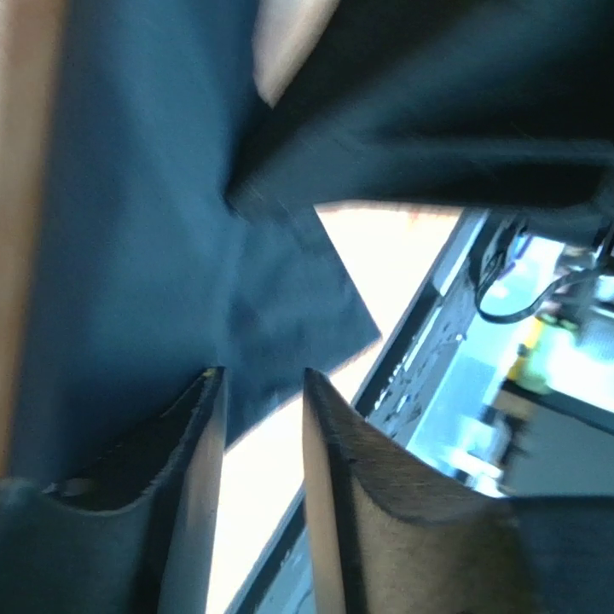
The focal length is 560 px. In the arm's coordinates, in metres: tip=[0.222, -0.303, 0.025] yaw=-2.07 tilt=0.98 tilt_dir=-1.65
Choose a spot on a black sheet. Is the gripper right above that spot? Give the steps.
Black sheet: at (180, 288)
Where the gripper would land: (215, 360)
Error right in the picture ≈ -0.011 m
Error up in the picture ≈ 0.028 m
Picture right, in the arm's axes = (cos(yaw), sin(yaw)) = (cos(-2.07), sin(-2.07)) = (-0.479, -0.878)
Picture up, in the arm's axes = (-sin(yaw), cos(yaw)) = (0.878, -0.479)
Move = error right × picture right + error up × picture up = -0.011 × (-0.479, -0.878) + 0.028 × (0.878, -0.479) = (0.030, -0.004) m
Target = tip + move = (0.222, -0.303) + (0.030, -0.004) = (0.252, -0.307) m
Length of the move = √(0.030² + (-0.004)²) = 0.030 m
Lined up (within 0.02 m)? 0.030 ≥ 0.02, so no
